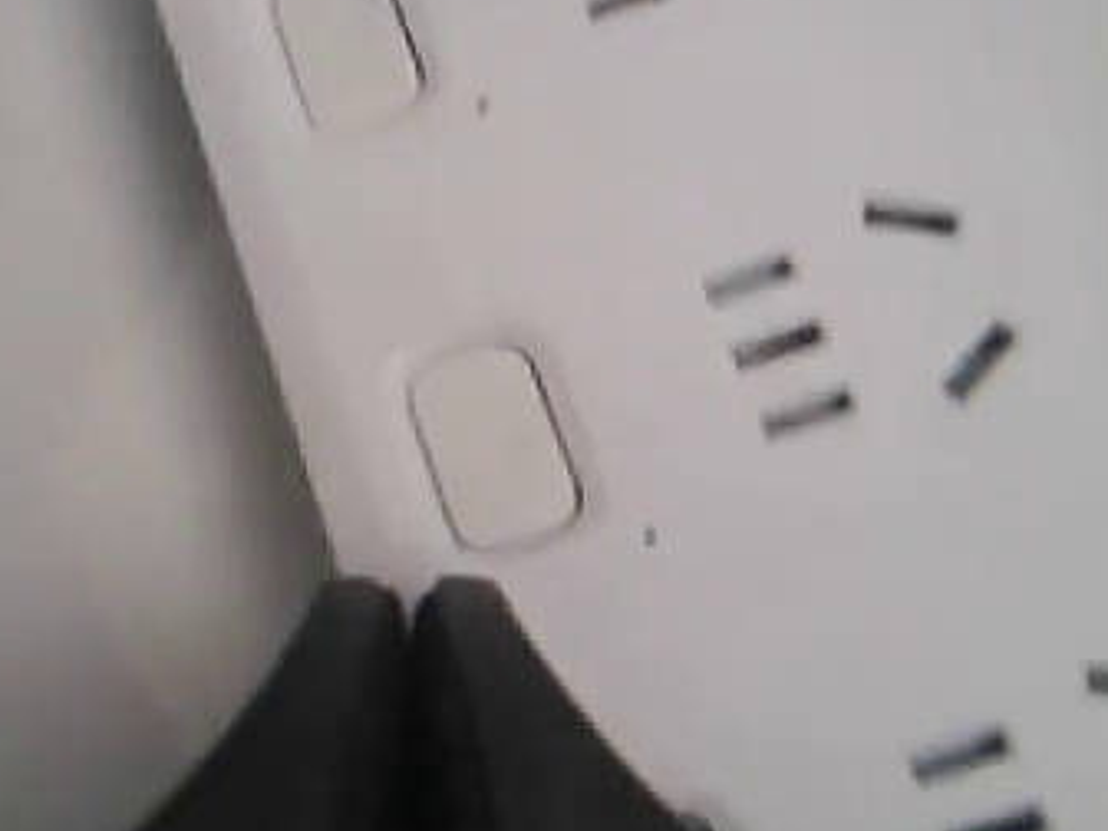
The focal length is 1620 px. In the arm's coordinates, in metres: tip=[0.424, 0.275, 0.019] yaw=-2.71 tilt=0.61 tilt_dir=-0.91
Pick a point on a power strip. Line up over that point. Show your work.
Power strip: pixel (707, 311)
Spot straight below the gripper: (457, 769)
Error right in the image ≈ 0.023 m
Error up in the image ≈ 0.039 m
Image right, in the arm's axes = (cos(yaw), sin(yaw)) = (cos(-2.71), sin(-2.71)) = (-0.908, -0.418)
Image up, in the arm's axes = (-sin(yaw), cos(yaw)) = (0.418, -0.908)
Move = error right × image right + error up × image up = 0.023 × (-0.908, -0.418) + 0.039 × (0.418, -0.908) = (-0.005, -0.045) m
Goal = tip + move = (0.424, 0.275) + (-0.005, -0.045) = (0.419, 0.230) m
Length of the move = √((-0.005)² + (-0.045)²) = 0.045 m
Already lined up (within 0.02 m)? 0.045 ≥ 0.02, so no
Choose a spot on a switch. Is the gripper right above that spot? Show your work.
Switch: pixel (479, 410)
Spot straight below the gripper: (457, 769)
Error right in the image ≈ 0.004 m
Error up in the image ≈ 0.030 m
Image right, in the arm's axes = (cos(yaw), sin(yaw)) = (cos(-2.71), sin(-2.71)) = (-0.908, -0.418)
Image up, in the arm's axes = (-sin(yaw), cos(yaw)) = (0.418, -0.908)
Move = error right × image right + error up × image up = 0.004 × (-0.908, -0.418) + 0.030 × (0.418, -0.908) = (0.009, -0.029) m
Goal = tip + move = (0.424, 0.275) + (0.009, -0.029) = (0.433, 0.246) m
Length of the move = √(0.009² + (-0.029)²) = 0.030 m
Lined up (within 0.02 m)? 0.030 ≥ 0.02, so no
